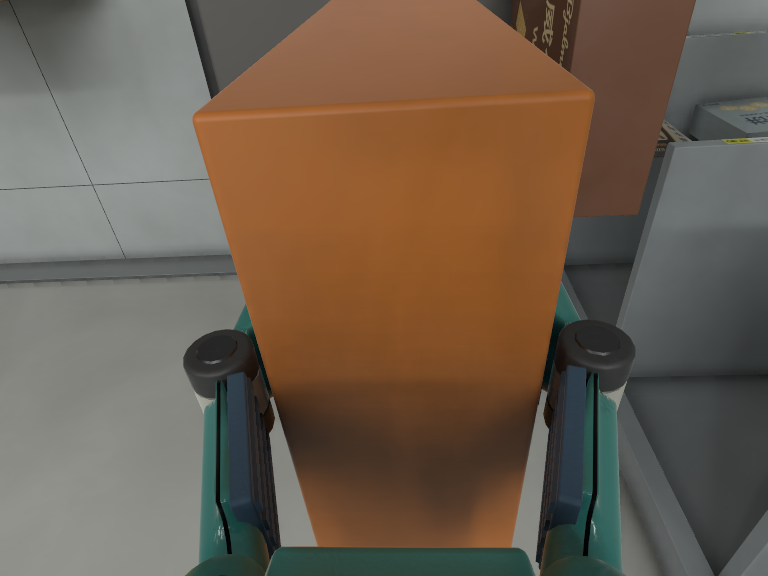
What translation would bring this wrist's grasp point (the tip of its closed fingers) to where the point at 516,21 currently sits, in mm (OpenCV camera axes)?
(95, -205, 227)

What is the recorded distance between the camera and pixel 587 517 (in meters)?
0.07

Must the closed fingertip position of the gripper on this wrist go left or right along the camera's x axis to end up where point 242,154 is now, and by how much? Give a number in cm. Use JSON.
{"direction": "left", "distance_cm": 2.6}

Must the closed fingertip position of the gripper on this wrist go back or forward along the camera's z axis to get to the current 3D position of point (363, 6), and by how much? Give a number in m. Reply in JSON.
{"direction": "forward", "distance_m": 0.026}

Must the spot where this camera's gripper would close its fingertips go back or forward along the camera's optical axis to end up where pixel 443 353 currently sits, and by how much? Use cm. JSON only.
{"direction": "back", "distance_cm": 4.8}

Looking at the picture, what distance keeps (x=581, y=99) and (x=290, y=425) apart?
0.266ft

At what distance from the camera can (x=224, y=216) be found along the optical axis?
0.07 m

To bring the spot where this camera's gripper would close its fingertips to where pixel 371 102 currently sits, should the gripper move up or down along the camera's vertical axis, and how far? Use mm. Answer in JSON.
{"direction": "up", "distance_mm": 26}

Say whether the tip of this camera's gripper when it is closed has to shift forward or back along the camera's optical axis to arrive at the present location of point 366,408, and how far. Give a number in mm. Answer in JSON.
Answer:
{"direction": "back", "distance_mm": 38}

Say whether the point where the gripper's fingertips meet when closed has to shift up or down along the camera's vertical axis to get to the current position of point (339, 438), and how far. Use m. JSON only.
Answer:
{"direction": "down", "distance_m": 0.031}

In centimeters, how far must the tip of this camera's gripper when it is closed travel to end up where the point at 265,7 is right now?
35.1

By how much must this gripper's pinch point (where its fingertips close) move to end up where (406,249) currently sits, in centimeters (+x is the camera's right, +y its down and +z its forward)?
(-0.2, -0.8, -6.1)

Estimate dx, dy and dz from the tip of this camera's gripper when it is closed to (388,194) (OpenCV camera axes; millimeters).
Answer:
(-5, -16, -66)

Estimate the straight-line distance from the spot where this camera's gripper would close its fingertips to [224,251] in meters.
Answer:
1.25

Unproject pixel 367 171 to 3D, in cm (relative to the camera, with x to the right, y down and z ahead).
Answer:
(-0.2, -1.7, 6.8)

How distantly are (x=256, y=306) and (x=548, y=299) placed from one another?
5.0 centimetres

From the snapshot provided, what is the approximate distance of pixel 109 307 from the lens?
3.803 feet

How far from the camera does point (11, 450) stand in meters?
0.83

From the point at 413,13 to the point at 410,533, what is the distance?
0.475ft

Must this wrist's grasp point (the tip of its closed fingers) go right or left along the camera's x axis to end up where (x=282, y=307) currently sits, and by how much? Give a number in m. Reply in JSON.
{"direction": "left", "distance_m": 0.024}
